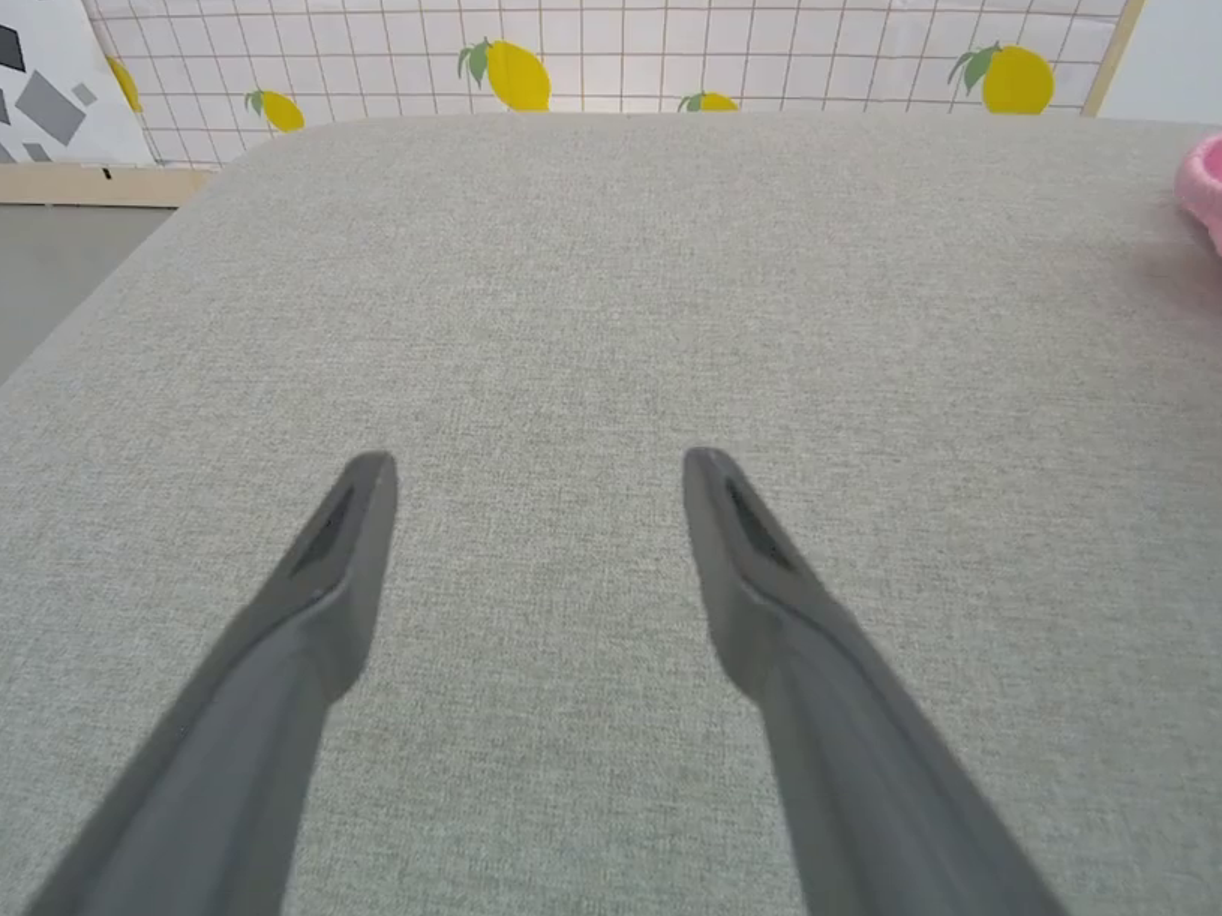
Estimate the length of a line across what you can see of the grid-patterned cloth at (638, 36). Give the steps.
Real span: about 123.6 cm
Edges: (101, 36), (1111, 36)
Span in pixels = 1111 - 101 = 1010 px
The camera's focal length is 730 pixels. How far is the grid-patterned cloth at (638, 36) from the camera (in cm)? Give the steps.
Distance from the camera = focal length * real span / span in pixels = 730 * 123.6 / 1010 = 89.3 cm
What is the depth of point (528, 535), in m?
0.22
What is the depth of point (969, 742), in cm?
17.2
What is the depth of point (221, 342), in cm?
30.9
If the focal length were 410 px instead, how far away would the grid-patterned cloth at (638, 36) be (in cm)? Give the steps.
Distance from the camera = focal length * real span / span in pixels = 410 * 123.6 / 1010 = 50.2 cm
